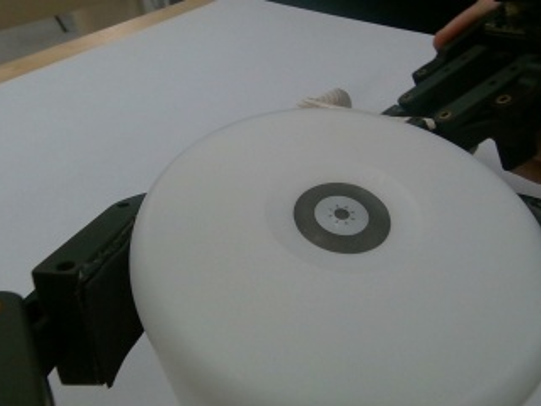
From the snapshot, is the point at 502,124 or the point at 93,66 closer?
the point at 502,124

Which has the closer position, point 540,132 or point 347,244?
point 347,244

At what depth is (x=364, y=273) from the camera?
66 millimetres

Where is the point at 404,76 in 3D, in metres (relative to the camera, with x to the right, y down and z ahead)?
(0.142, -0.133, 0.379)

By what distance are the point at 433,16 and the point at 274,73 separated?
1.075 ft

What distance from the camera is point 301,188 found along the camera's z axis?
0.265ft

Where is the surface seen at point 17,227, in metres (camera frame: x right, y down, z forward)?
(-0.157, 0.015, 0.234)

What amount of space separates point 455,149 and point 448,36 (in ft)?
0.438

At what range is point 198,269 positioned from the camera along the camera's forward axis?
67 mm

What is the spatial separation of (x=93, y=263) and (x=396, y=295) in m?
0.059

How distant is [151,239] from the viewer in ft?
0.238

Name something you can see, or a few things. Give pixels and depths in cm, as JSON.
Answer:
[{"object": "white cylinder", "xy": [344, 271], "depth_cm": 6.6}]

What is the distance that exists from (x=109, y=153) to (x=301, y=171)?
0.245 m

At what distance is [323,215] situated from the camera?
75 millimetres

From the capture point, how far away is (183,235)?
0.238ft

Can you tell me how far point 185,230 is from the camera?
0.241ft

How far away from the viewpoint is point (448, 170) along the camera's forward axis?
0.277 ft

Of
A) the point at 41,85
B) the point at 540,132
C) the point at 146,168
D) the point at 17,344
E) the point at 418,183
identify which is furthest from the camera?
the point at 41,85
